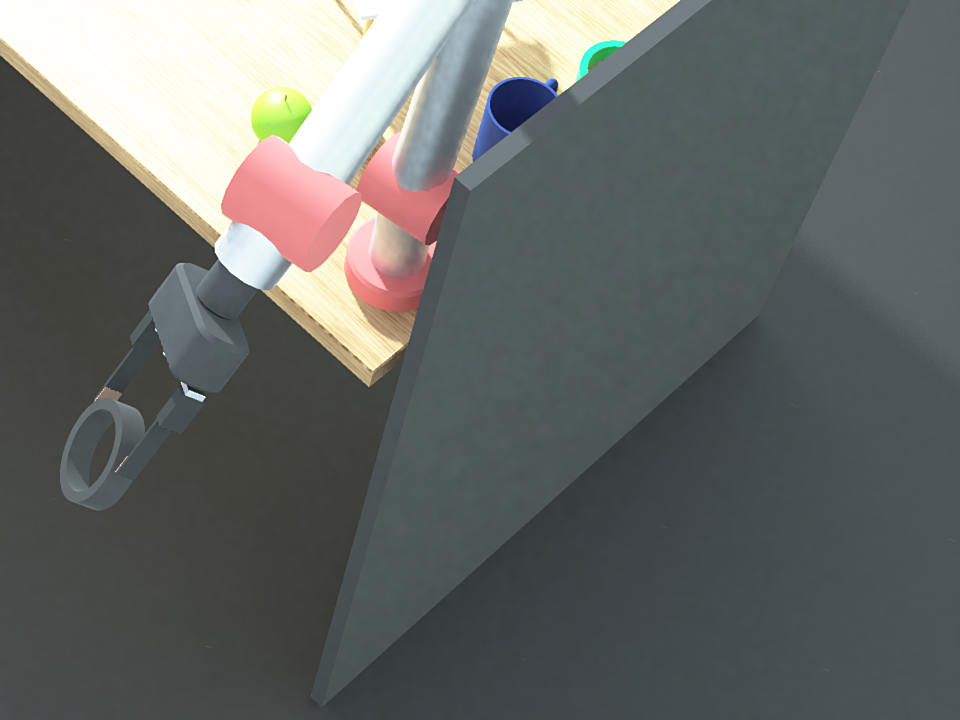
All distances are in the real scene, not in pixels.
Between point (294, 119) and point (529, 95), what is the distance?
260 millimetres

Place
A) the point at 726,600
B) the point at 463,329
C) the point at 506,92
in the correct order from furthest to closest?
the point at 726,600, the point at 506,92, the point at 463,329

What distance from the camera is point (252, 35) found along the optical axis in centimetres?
288.7

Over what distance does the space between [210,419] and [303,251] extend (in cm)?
136.2

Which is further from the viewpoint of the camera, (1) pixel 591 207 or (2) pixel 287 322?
(2) pixel 287 322

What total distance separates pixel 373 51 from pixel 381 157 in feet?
1.343

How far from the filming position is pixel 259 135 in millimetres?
2780

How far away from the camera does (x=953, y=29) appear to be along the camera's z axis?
4065 millimetres

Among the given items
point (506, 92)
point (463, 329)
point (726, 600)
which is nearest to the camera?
point (463, 329)

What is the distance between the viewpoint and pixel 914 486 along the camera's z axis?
360.0 centimetres

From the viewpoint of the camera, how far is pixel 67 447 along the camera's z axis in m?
2.298

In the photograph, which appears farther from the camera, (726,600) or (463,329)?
(726,600)

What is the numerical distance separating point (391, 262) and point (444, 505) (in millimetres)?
456

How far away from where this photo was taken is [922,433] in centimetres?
364.9

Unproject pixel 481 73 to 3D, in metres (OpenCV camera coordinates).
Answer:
(0.001, -0.273, 2.462)

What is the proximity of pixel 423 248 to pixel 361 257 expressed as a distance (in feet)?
0.251

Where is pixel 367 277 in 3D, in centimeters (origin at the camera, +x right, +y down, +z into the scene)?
(-11.7, -8.6, 270.0)

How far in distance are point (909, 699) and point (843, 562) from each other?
0.693 feet

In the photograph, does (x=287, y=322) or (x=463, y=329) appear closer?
(x=463, y=329)

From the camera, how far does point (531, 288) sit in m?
2.701

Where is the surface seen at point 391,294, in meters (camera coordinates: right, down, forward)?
(-0.092, -0.068, 2.696)

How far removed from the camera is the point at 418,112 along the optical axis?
8.244 feet

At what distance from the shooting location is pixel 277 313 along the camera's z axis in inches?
140.58
